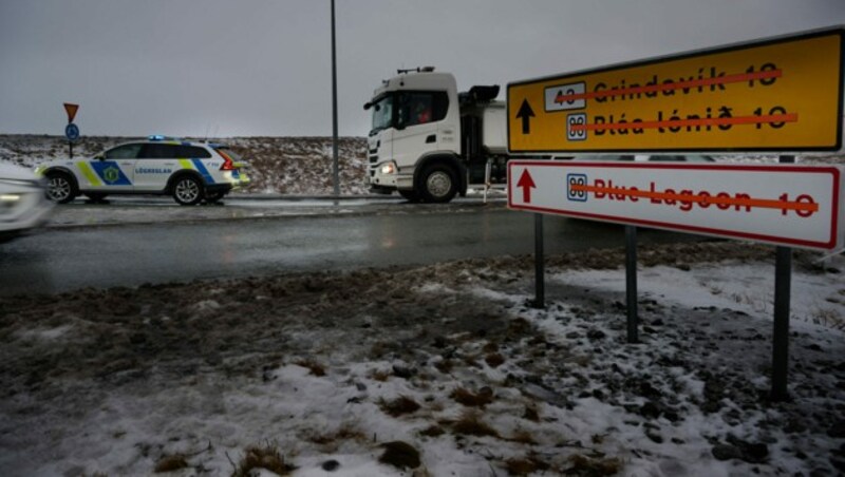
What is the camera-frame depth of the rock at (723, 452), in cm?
239.1
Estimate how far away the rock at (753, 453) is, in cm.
237.3
